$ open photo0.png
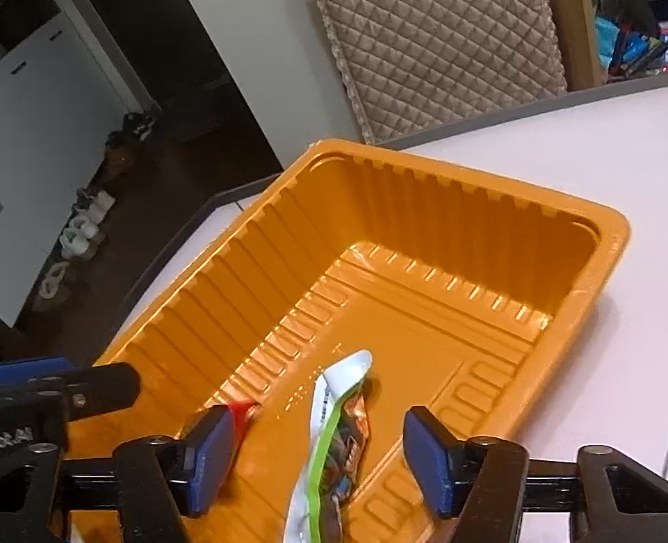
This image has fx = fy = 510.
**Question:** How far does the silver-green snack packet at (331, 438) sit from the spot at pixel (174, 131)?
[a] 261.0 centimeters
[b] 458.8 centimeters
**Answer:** [a]

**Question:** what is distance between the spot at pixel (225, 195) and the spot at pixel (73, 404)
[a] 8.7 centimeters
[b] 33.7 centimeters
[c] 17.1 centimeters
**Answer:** [b]

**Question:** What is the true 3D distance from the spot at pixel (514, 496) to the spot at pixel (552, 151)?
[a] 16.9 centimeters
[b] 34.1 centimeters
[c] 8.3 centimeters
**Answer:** [b]

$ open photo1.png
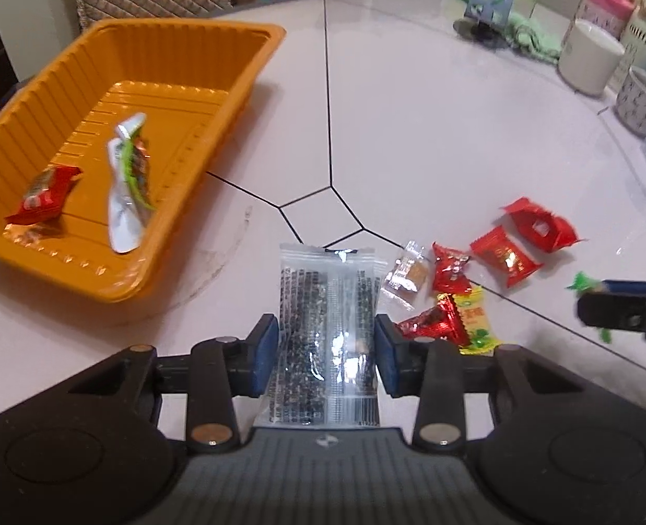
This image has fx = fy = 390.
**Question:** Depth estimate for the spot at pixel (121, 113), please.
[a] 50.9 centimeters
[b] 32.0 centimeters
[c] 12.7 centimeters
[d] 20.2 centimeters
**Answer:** [b]

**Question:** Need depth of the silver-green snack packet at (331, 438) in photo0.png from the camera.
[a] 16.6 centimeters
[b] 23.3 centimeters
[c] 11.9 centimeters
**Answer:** [b]

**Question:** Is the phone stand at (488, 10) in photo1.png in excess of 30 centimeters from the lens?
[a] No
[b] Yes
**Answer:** [b]

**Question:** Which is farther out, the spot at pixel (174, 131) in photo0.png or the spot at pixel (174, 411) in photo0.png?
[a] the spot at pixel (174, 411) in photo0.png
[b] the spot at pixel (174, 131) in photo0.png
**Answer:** [b]

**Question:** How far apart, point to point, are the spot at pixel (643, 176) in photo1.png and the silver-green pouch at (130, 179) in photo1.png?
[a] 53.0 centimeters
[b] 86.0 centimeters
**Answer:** [a]

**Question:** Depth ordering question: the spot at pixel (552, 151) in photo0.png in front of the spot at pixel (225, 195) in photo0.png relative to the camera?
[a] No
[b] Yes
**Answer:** [b]

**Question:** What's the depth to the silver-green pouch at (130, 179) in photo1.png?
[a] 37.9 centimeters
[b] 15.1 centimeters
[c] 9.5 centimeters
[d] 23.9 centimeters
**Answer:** [d]

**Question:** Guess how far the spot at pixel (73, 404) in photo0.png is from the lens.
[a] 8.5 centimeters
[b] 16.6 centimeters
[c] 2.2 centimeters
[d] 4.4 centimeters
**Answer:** [b]

